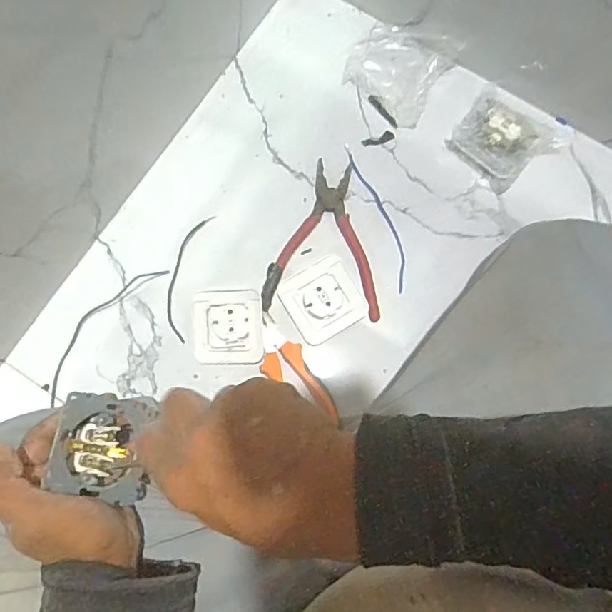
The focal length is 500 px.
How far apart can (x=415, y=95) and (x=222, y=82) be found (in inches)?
9.20

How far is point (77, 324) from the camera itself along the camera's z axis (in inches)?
21.61

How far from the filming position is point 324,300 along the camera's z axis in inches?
21.21

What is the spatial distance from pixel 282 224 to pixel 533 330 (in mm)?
286

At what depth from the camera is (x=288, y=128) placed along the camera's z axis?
59.8cm

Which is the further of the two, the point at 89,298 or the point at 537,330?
the point at 89,298

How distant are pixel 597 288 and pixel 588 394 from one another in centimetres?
9.6

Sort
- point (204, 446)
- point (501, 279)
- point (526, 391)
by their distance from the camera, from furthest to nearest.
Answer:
1. point (501, 279)
2. point (526, 391)
3. point (204, 446)

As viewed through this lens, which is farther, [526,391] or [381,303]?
[381,303]

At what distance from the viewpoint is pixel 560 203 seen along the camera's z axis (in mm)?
584

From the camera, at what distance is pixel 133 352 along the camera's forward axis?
1.792 feet

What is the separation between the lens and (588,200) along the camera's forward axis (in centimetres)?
58.5

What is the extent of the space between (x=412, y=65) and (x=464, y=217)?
19.9cm

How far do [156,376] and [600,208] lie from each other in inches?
21.56

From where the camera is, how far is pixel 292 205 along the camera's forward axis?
1.884ft

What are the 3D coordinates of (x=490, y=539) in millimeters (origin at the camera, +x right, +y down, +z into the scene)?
(98, 124, 264)

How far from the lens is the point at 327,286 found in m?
0.552

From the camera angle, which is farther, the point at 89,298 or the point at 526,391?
the point at 89,298

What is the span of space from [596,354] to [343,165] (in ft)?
1.091

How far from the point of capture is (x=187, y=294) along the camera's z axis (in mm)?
553

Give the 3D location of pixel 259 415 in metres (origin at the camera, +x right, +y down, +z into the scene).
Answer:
(-0.024, 0.057, 0.259)

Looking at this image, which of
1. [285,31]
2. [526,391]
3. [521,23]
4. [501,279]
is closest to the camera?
[526,391]

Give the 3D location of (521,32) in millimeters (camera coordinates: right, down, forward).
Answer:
(243, -308, 560)
